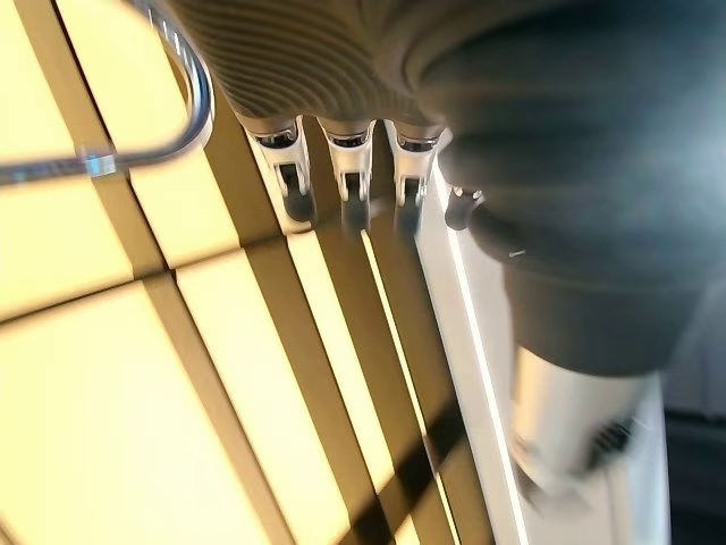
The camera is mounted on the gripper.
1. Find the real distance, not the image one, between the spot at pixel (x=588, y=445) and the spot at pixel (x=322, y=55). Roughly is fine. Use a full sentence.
The estimated distance from the spot at pixel (x=322, y=55) to the spot at pixel (x=588, y=445) is 0.10 m.
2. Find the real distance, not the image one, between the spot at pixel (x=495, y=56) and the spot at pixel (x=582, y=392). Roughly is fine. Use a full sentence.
The estimated distance from the spot at pixel (x=582, y=392) to the spot at pixel (x=495, y=56) is 0.07 m.
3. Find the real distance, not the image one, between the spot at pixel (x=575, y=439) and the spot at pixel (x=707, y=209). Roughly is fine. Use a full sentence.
The estimated distance from the spot at pixel (x=707, y=209) to the spot at pixel (x=575, y=439) is 0.06 m.
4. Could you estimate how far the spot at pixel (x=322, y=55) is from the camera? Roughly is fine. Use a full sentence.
In this image, the depth of the spot at pixel (x=322, y=55) is roughly 0.07 m.
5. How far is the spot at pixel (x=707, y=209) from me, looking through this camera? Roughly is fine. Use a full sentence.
Measured from the camera, the spot at pixel (x=707, y=209) is 0.05 m away.
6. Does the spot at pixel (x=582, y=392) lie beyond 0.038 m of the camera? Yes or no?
yes
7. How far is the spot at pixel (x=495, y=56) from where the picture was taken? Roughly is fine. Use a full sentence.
Seen from the camera, the spot at pixel (x=495, y=56) lies at a depth of 0.05 m.
